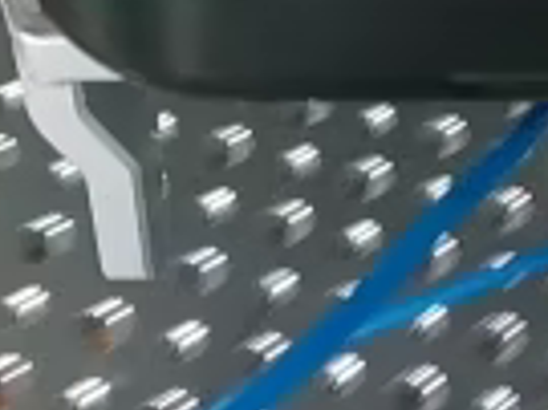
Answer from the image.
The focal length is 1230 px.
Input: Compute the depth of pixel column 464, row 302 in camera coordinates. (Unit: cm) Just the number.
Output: 22.9
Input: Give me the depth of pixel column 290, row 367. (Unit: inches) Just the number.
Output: 8.5
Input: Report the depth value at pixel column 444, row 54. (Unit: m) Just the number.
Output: 0.089
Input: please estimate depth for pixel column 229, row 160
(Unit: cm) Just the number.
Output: 23.6
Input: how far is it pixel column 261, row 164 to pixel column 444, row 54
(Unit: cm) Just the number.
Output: 14.9
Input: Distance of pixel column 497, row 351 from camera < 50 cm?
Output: Yep
